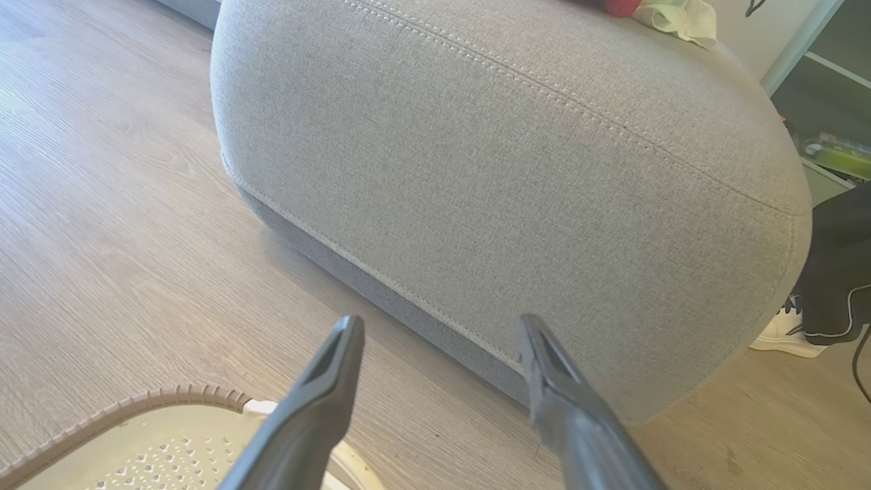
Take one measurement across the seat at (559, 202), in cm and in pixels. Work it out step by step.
True span ≈ 54.4 cm
Edges: (218, 136), (807, 251)
Span in the image = √((807 − 218)² + (251 − 136)²) = 600 px
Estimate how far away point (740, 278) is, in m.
0.264
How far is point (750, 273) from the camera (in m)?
0.262
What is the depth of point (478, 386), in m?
0.494
